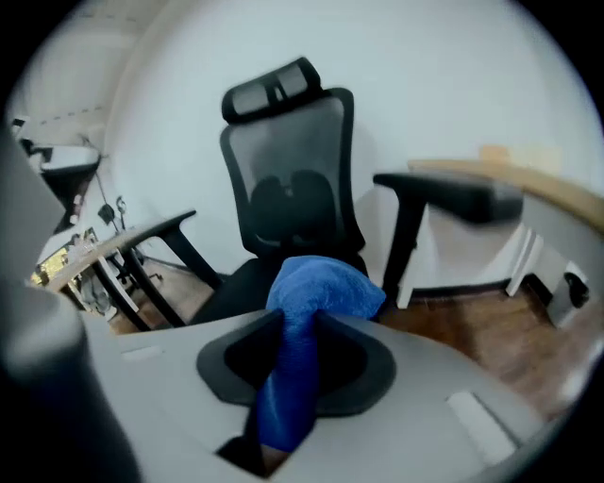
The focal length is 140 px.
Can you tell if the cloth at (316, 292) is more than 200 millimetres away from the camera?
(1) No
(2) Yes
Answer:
(1)
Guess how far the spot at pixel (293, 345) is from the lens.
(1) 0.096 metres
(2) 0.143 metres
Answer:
(1)
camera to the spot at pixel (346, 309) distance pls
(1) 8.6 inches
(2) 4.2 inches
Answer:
(2)
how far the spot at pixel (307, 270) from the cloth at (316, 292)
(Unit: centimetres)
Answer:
1.9 centimetres
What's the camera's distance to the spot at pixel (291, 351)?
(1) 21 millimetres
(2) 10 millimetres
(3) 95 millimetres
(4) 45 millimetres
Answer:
(3)
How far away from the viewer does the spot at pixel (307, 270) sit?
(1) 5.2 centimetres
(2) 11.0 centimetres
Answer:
(2)
